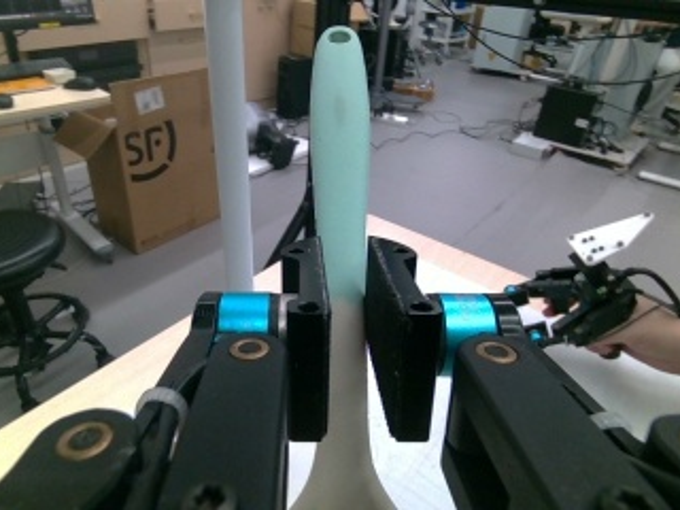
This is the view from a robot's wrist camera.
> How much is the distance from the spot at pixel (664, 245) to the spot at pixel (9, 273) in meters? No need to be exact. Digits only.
2.6
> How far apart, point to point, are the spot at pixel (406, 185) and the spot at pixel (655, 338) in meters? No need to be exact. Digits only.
2.1
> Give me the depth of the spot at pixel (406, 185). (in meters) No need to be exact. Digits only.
2.5
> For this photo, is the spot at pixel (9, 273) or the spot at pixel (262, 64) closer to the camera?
spot at pixel (9, 273)
